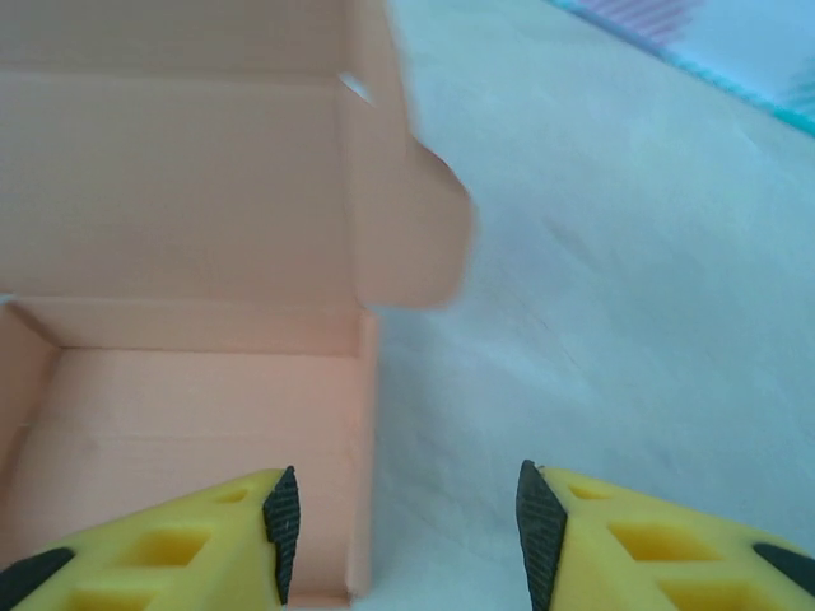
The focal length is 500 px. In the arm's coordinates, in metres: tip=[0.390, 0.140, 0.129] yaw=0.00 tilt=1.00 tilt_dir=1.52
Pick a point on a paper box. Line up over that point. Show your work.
Paper box: pixel (208, 200)
Spot straight below the gripper: (385, 554)
Gap right in the image ≈ -0.058 m
Gap up in the image ≈ 0.087 m
Image right, in the arm's axes = (cos(yaw), sin(yaw)) = (cos(0.00), sin(0.00)) = (1.000, 0.000)
Image up, in the arm's axes = (-sin(yaw), cos(yaw)) = (0.000, 1.000)
Move = gap right * image right + gap up * image up = -0.058 * (1.000, 0.000) + 0.087 * (0.000, 1.000) = (-0.058, 0.087) m
Target = tip + move = (0.390, 0.140) + (-0.058, 0.087) = (0.332, 0.227) m
Length of the move = sqrt((-0.058)^2 + 0.087^2) = 0.105 m
Lined up before moving (within 0.02 m)? 0.105 >= 0.02, so no
